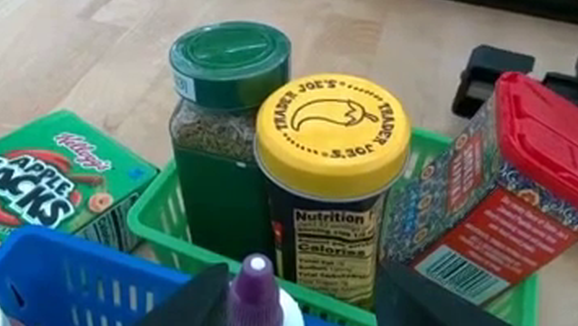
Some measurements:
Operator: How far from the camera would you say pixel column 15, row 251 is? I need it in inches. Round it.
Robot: Estimated at 7 in.
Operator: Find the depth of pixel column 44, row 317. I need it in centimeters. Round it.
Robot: Roughly 20 cm.
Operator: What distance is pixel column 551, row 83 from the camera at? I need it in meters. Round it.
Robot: Roughly 0.33 m from the viewpoint.
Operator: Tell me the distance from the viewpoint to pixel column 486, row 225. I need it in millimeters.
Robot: About 186 mm from the camera.
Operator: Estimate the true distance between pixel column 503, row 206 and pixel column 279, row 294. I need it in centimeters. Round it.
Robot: approx 10 cm
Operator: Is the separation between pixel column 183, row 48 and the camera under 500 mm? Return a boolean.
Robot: True
